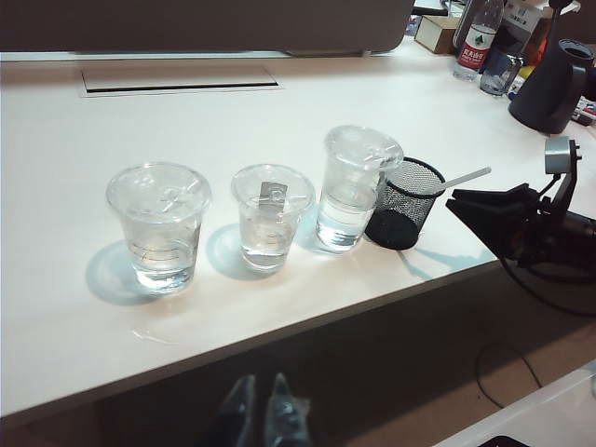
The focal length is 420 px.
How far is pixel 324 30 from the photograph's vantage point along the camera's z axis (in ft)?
3.374

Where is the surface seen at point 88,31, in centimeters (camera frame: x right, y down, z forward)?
(-41.4, -36.7, 80.6)

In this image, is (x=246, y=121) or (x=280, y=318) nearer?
(x=280, y=318)

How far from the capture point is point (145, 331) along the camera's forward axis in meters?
0.437

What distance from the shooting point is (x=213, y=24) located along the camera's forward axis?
904 millimetres

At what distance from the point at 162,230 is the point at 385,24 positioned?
93.0 centimetres

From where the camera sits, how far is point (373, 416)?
46.05 inches

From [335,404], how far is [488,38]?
1.048m

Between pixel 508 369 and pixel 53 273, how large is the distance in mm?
1357

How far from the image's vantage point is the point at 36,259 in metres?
0.478

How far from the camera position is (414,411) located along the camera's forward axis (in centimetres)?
120.5

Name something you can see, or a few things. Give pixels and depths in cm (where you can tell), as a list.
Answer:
- dark jug [551, 84]: 92.1 cm
- mesh holder [402, 214]
- small cup [271, 219]: 45.7 cm

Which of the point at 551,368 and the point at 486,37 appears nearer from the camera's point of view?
the point at 486,37

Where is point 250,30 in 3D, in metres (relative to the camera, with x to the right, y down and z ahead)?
(-0.123, -0.434, 0.949)

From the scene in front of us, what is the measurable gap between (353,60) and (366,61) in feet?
0.124

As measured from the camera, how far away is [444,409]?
1.224 meters

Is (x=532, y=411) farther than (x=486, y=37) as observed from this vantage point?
No

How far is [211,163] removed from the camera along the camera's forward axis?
67.0cm
